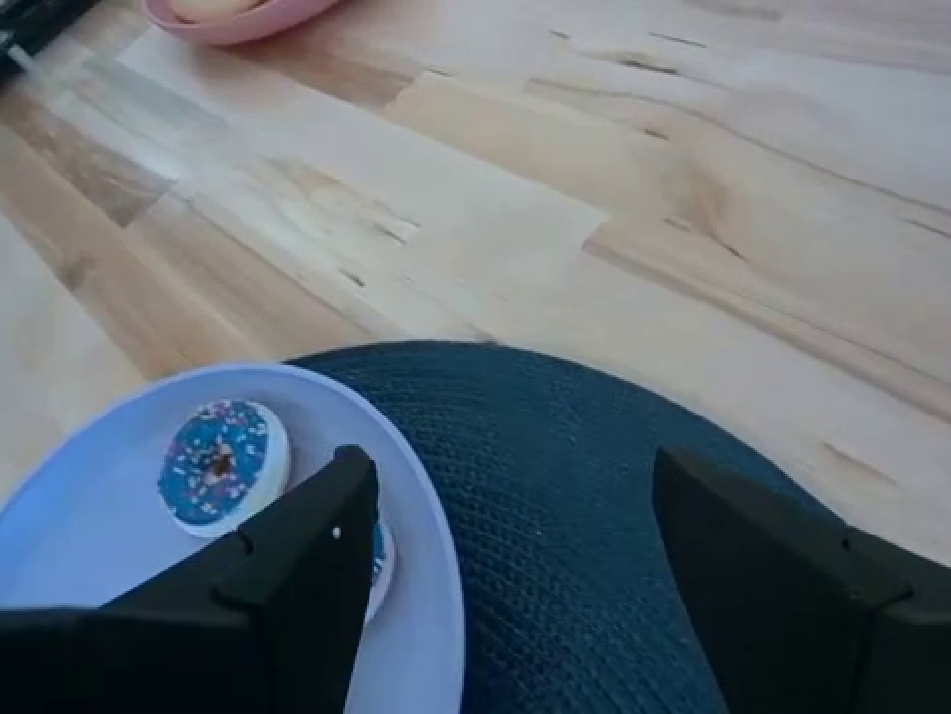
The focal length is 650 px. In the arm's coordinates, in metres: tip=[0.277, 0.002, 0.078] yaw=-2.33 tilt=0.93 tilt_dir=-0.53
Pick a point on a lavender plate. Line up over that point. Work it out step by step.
Lavender plate: pixel (82, 536)
Going straight down, the gripper lands at: (586, 582)
Error right in the image: about -0.185 m
Error up in the image: about 0.026 m
Image right, in the arm's axes = (cos(yaw), sin(yaw)) = (cos(-2.33), sin(-2.33)) = (-0.688, -0.725)
Image up, in the arm's axes = (-sin(yaw), cos(yaw)) = (0.725, -0.688)
Move = error right * image right + error up * image up = -0.185 * (-0.688, -0.725) + 0.026 * (0.725, -0.688) = (0.146, 0.116) m
Target = tip + move = (0.277, 0.002) + (0.146, 0.116) = (0.423, 0.118) m
Distance to move = sqrt(0.146^2 + 0.116^2) = 0.186 m
Lined up before moving (within 0.02 m)? 0.186 >= 0.02, so no
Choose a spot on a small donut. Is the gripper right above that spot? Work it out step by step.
Small donut: pixel (226, 463)
Going straight down, the gripper lands at: (586, 582)
Error right in the image: about -0.115 m
Error up in the image: about 0.043 m
Image right, in the arm's axes = (cos(yaw), sin(yaw)) = (cos(-2.33), sin(-2.33)) = (-0.688, -0.725)
Image up, in the arm's axes = (-sin(yaw), cos(yaw)) = (0.725, -0.688)
Move = error right * image right + error up * image up = -0.115 * (-0.688, -0.725) + 0.043 * (0.725, -0.688) = (0.110, 0.054) m
Target = tip + move = (0.277, 0.002) + (0.110, 0.054) = (0.387, 0.056) m
Distance to move = sqrt(0.110^2 + 0.054^2) = 0.123 m
Lined up (within 0.02 m)? 0.123 >= 0.02, so no
